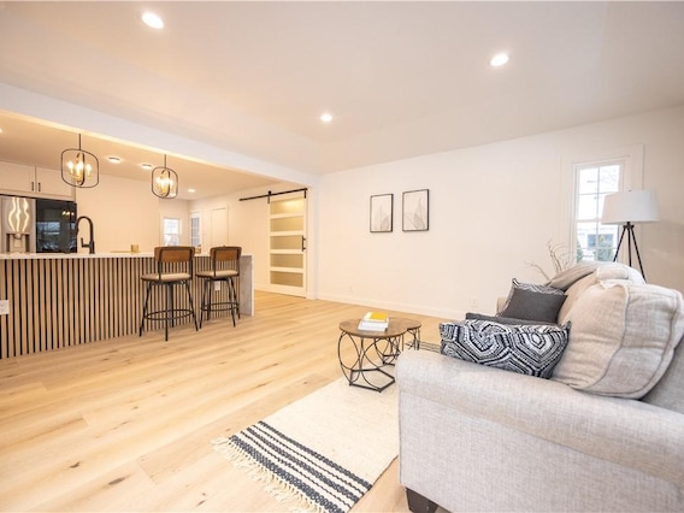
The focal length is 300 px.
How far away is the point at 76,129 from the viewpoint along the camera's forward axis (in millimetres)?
3049

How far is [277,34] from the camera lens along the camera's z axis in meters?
2.30

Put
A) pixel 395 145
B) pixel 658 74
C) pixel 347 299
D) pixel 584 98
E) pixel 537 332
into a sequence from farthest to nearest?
pixel 347 299 > pixel 395 145 > pixel 584 98 > pixel 658 74 > pixel 537 332

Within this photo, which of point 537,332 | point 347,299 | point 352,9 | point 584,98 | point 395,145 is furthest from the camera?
point 347,299

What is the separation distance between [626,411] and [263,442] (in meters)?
1.52

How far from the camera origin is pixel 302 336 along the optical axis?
11.4 ft

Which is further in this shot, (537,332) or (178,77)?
(178,77)

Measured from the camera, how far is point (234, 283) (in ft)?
14.9

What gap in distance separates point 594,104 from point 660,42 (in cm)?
89

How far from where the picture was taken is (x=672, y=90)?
9.09ft

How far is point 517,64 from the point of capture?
2635 millimetres

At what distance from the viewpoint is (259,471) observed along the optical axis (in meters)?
1.38

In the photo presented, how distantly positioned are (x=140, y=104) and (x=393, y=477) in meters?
3.86

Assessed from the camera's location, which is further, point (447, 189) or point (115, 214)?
point (115, 214)

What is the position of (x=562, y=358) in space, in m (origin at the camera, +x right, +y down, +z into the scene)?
(0.76, 0.35, 1.04)

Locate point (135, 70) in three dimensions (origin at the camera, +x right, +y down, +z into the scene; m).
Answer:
(-1.92, -1.73, 2.77)

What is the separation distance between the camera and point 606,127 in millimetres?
3380

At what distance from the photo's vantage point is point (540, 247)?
148 inches

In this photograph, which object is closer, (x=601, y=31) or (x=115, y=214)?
(x=601, y=31)

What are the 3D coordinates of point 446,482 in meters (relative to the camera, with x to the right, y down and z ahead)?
(0.37, 0.80, 1.06)

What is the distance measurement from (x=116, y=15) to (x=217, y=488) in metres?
3.03

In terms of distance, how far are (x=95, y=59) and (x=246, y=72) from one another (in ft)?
4.07

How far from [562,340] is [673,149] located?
3556 mm
